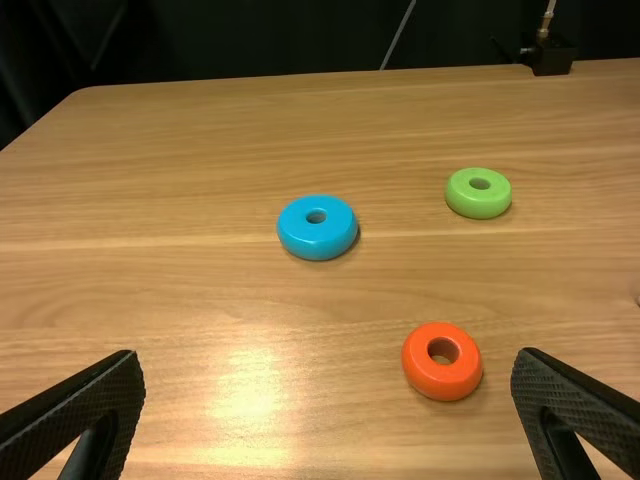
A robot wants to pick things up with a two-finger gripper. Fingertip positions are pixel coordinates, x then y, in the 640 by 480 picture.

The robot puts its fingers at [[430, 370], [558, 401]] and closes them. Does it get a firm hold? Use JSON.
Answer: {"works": false, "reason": "finger_hits_object"}

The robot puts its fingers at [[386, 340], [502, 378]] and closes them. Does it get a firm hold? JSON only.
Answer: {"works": true}

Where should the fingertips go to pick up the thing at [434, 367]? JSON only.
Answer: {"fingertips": [[384, 348], [499, 390]]}

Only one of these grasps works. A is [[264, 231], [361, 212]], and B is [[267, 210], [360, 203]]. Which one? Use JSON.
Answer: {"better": "A", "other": "slips"}

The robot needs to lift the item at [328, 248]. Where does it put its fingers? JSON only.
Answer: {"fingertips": [[265, 238], [370, 228]]}

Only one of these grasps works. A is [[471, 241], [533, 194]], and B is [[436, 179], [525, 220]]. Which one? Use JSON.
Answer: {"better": "B", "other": "slips"}

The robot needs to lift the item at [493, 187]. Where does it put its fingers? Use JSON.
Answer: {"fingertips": [[432, 190], [523, 208]]}

